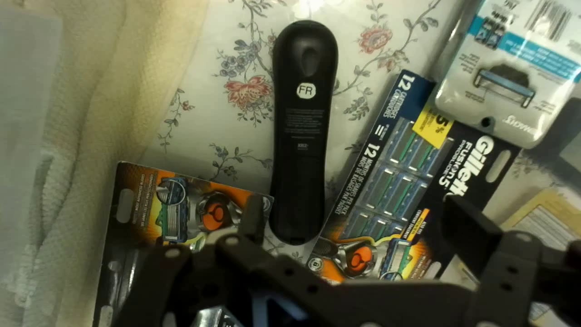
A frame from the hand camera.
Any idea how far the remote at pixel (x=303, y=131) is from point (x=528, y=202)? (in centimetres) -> 22.4
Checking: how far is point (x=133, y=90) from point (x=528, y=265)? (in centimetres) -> 27.3
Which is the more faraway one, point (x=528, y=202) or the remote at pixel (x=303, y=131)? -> point (x=528, y=202)
